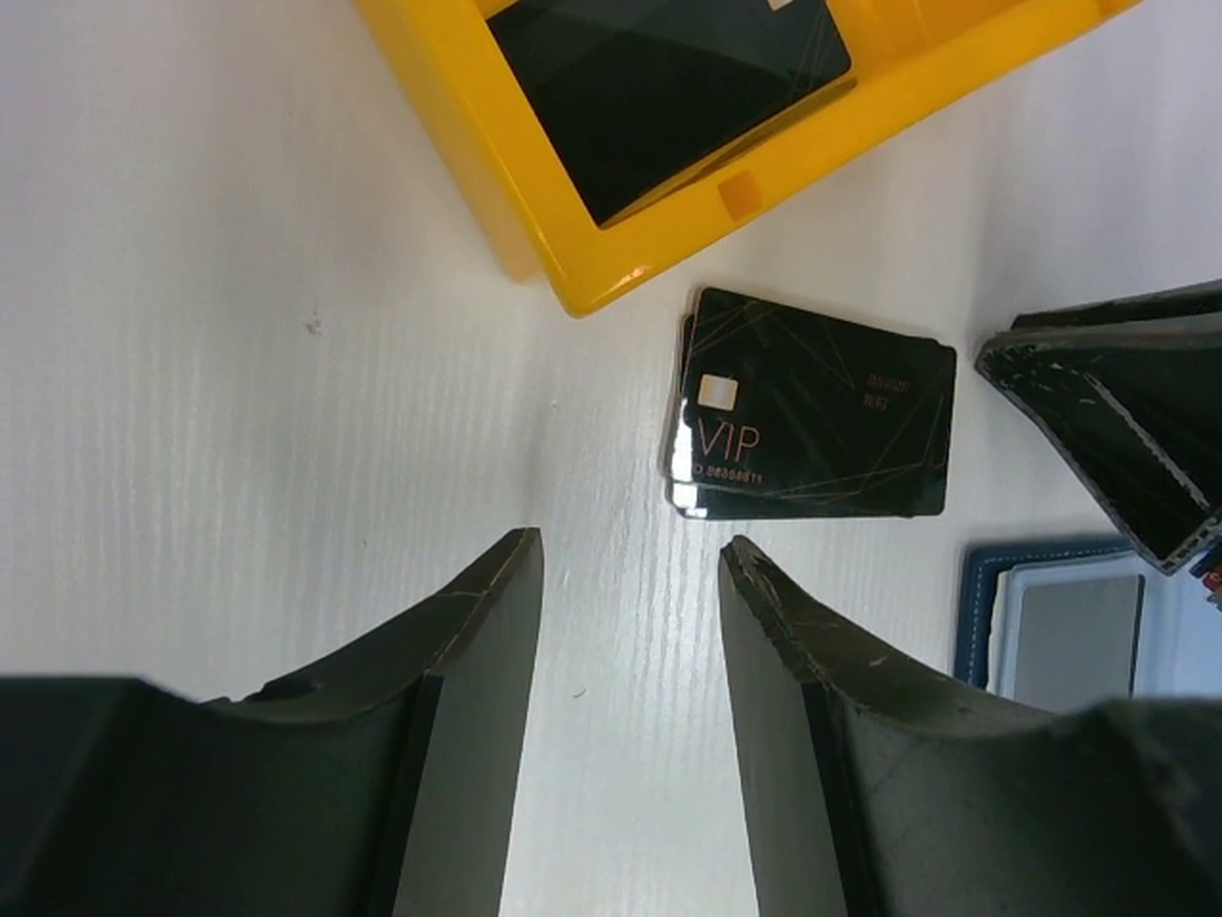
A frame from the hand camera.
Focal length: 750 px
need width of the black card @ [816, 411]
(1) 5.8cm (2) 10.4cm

1

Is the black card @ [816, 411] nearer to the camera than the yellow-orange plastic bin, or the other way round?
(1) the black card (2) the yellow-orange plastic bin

2

